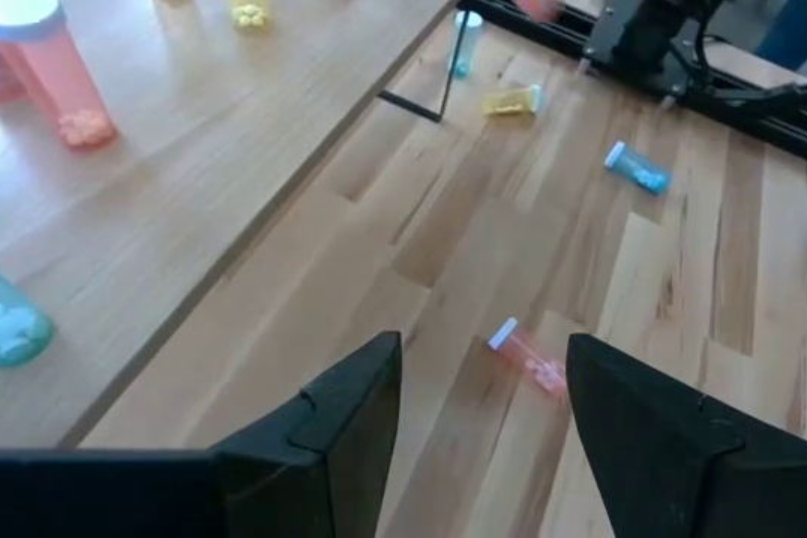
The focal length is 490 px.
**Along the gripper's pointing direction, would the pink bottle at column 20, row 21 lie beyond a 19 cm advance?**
no

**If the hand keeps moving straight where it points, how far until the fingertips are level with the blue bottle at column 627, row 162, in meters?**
0.392 m

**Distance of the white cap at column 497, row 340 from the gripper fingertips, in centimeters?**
24.0 cm

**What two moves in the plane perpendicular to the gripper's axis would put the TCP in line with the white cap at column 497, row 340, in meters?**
right by 0.023 m, down by 0.109 m

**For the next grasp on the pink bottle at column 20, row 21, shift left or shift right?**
left

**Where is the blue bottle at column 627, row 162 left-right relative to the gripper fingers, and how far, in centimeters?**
right by 16.5 cm

